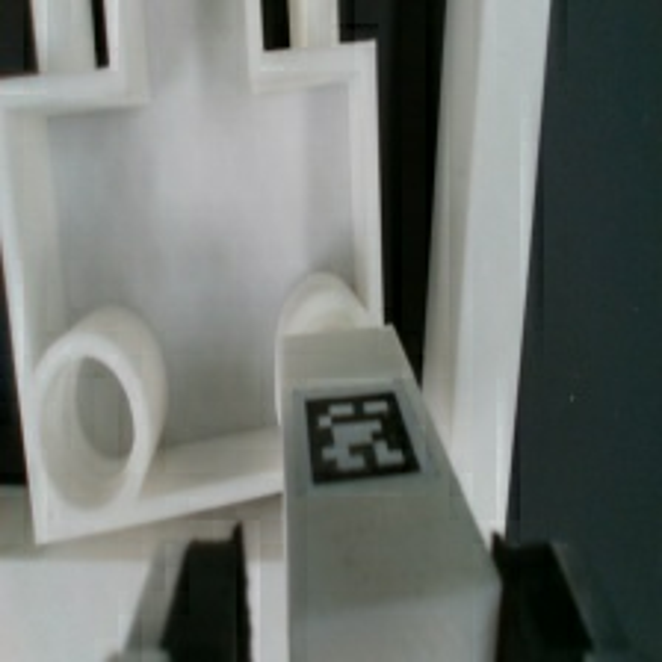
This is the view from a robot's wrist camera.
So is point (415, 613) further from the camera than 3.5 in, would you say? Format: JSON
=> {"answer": false}
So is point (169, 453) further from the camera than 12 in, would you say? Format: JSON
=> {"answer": false}
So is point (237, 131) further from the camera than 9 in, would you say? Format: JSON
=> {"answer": false}
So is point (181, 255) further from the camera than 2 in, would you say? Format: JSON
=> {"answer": true}
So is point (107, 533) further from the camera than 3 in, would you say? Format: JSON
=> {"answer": true}
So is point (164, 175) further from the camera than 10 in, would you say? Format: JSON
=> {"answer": false}
